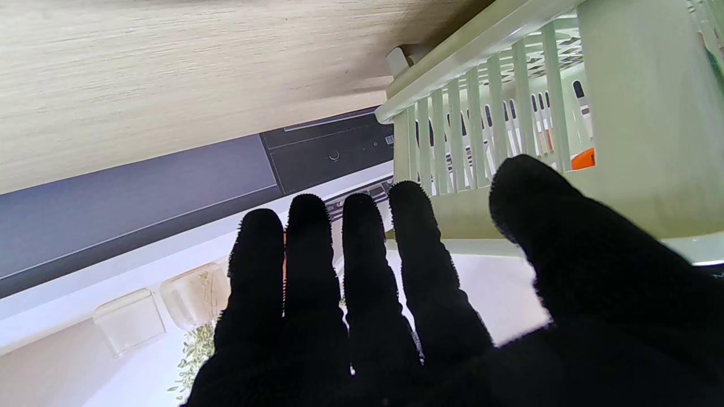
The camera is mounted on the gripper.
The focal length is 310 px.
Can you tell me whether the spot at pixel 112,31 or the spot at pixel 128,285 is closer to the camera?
spot at pixel 112,31
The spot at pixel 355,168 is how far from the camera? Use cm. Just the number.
59.5
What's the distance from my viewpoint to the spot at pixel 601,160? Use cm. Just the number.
16.1
